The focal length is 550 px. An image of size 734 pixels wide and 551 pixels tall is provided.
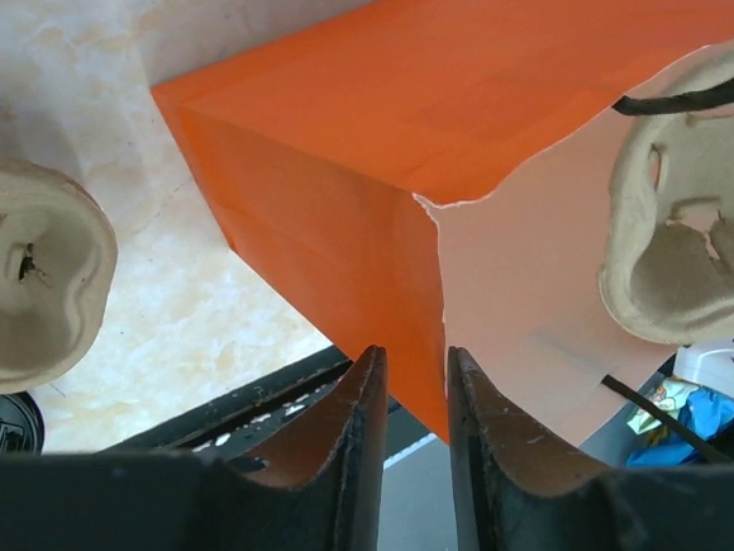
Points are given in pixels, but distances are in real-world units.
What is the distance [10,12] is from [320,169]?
8.71 inches

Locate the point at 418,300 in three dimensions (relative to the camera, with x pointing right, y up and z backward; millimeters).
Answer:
(14, -7, -148)

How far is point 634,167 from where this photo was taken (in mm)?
172

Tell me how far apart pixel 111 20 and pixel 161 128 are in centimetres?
5.9

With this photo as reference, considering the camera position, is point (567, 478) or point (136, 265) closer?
point (567, 478)

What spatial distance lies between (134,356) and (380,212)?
0.287 metres

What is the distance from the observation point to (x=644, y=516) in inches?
1.33

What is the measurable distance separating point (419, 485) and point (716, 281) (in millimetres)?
445

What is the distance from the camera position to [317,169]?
16.3 centimetres

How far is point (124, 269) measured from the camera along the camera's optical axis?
35.0 centimetres

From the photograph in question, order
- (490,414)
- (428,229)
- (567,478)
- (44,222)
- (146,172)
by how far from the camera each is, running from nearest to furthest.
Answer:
1. (567,478)
2. (490,414)
3. (428,229)
4. (44,222)
5. (146,172)

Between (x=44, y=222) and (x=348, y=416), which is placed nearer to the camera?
(x=348, y=416)

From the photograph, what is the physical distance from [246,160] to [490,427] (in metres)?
0.171

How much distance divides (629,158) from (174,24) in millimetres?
263

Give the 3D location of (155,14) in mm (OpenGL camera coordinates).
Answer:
(-115, 143, -312)

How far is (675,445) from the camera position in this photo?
32.10 inches

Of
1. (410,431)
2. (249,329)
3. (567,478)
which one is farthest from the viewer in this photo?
(410,431)

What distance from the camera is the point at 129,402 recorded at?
1.251ft

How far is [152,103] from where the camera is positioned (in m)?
0.326

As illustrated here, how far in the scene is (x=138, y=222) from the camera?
1.130 ft

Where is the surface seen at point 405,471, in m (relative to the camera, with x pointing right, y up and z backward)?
(0.040, -0.202, -0.557)

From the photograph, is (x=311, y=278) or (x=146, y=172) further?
(x=146, y=172)

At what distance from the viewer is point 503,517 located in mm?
68
